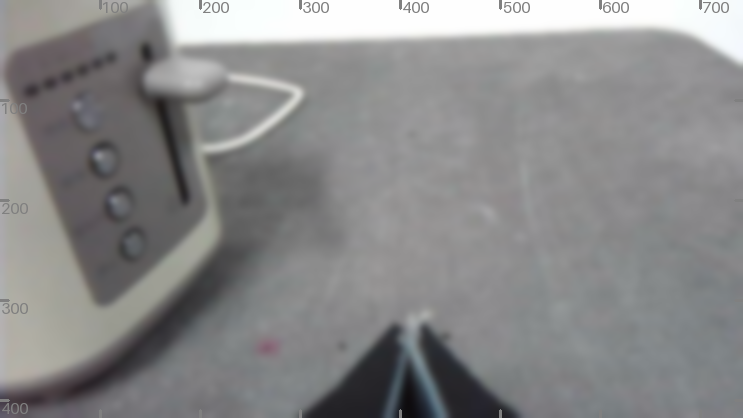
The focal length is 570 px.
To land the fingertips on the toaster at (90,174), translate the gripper 12.7 centimetres left, 0.9 centimetres up and 10.1 centimetres forward.
